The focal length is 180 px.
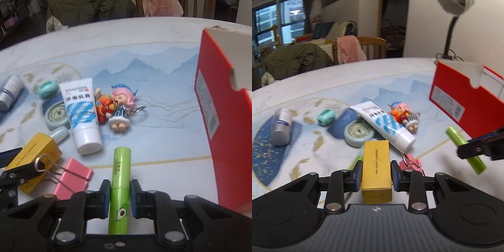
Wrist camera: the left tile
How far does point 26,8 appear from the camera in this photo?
123.97 inches

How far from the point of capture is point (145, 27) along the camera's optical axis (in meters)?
0.444

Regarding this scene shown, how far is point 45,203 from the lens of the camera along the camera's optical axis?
77 millimetres

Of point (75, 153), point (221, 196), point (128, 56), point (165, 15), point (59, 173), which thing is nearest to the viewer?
point (221, 196)

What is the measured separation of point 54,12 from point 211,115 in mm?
1177

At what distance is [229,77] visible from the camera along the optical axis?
0.507 feet

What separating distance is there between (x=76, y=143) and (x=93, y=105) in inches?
2.36

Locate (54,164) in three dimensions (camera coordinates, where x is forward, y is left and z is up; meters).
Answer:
(0.207, 0.087, -0.045)

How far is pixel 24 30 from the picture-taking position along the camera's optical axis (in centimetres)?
279.6

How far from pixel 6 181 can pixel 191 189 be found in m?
0.192

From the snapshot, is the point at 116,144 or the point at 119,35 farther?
the point at 119,35

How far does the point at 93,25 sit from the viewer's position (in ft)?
1.625

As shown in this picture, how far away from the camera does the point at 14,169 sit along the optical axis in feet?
0.503

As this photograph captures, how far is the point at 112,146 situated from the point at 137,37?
30.1cm

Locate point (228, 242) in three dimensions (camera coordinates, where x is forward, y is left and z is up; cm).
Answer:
(4.6, -3.5, -3.8)

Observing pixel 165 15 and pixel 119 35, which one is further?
pixel 165 15

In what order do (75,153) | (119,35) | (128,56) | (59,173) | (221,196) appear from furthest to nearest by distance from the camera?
1. (119,35)
2. (128,56)
3. (75,153)
4. (59,173)
5. (221,196)

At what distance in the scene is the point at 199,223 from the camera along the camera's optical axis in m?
0.064

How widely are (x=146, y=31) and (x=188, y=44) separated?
118 mm

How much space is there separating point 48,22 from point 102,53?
3.051ft

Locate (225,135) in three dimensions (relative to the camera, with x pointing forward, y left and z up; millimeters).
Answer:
(172, -104, -8)

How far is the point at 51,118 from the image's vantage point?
0.262 metres
